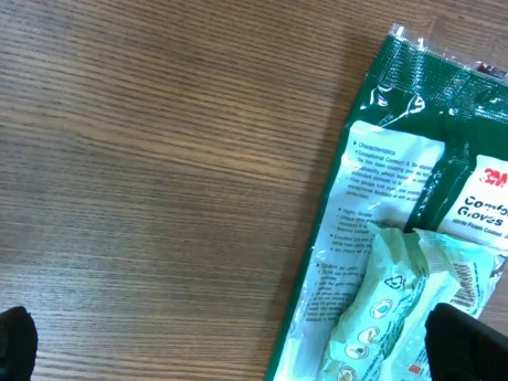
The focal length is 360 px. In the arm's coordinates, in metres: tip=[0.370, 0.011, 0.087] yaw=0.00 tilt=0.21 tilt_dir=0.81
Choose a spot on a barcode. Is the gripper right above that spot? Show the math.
Barcode: pixel (465, 297)
Going straight down, the gripper lands at: (210, 207)
Error right in the image ≈ 0.129 m
Error up in the image ≈ -0.042 m
Image right, in the arm's axes = (cos(yaw), sin(yaw)) = (cos(0.00), sin(0.00)) = (1.000, 0.000)
Image up, in the arm's axes = (-sin(yaw), cos(yaw)) = (0.000, 1.000)
Move = error right · image right + error up · image up = 0.129 · (1.000, 0.000) + (-0.042) · (0.000, 1.000) = (0.129, -0.042) m
Goal = tip + move = (0.370, 0.011) + (0.129, -0.042) = (0.499, -0.031) m
Length of the move = √(0.129² + (-0.042)²) = 0.136 m
Lined up (within 0.02 m)? 0.136 ≥ 0.02, so no
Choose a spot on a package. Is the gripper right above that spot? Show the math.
Package: pixel (461, 139)
Going straight down, the gripper lands at: (210, 207)
Error right in the image ≈ 0.129 m
Error up in the image ≈ 0.036 m
Image right, in the arm's axes = (cos(yaw), sin(yaw)) = (cos(0.00), sin(0.00)) = (1.000, 0.000)
Image up, in the arm's axes = (-sin(yaw), cos(yaw)) = (0.000, 1.000)
Move = error right · image right + error up · image up = 0.129 · (1.000, 0.000) + 0.036 · (0.000, 1.000) = (0.129, 0.036) m
Goal = tip + move = (0.370, 0.011) + (0.129, 0.036) = (0.499, 0.047) m
Length of the move = √(0.129² + 0.036²) = 0.134 m
Lined up (within 0.02 m)? 0.134 ≥ 0.02, so no
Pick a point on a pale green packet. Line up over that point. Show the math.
Pale green packet: pixel (374, 364)
Going straight down, the gripper lands at: (210, 207)
Error right in the image ≈ 0.089 m
Error up in the image ≈ -0.088 m
Image right, in the arm's axes = (cos(yaw), sin(yaw)) = (cos(0.00), sin(0.00)) = (1.000, 0.000)
Image up, in the arm's axes = (-sin(yaw), cos(yaw)) = (0.000, 1.000)
Move = error right · image right + error up · image up = 0.089 · (1.000, 0.000) + (-0.088) · (0.000, 1.000) = (0.089, -0.088) m
Goal = tip + move = (0.370, 0.011) + (0.089, -0.088) = (0.459, -0.077) m
Length of the move = √(0.089² + (-0.088)²) = 0.125 m
Lined up before moving (within 0.02 m)? 0.125 ≥ 0.02, so no
